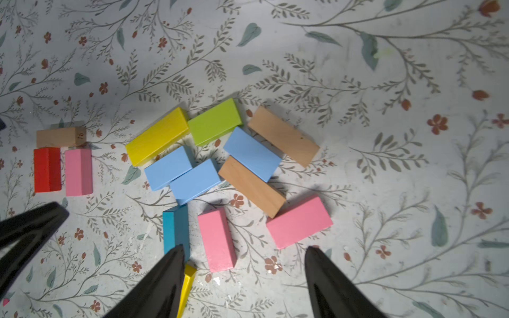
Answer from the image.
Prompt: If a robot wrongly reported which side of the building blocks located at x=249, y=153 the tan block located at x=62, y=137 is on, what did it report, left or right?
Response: right

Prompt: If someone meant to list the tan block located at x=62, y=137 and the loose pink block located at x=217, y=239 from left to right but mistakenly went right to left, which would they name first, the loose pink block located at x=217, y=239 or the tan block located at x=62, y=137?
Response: the loose pink block

